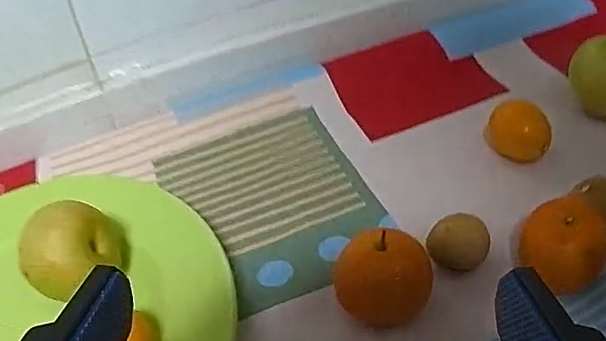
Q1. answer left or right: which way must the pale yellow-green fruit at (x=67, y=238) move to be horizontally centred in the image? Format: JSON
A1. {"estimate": "right"}

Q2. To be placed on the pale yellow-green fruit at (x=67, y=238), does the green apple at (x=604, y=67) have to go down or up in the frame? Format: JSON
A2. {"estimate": "down"}

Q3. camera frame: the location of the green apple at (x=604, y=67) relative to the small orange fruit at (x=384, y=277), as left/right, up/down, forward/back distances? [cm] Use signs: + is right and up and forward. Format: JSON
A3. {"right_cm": 14, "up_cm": 9, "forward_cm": 8}

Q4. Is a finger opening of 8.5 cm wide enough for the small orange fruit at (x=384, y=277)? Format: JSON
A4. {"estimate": true}

